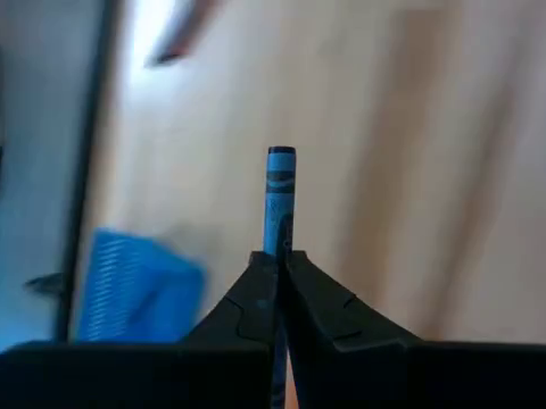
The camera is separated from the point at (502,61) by 227 millimetres.
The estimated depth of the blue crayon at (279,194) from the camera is 101 millimetres.
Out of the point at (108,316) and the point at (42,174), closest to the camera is the point at (108,316).
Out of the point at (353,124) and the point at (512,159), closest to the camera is the point at (512,159).
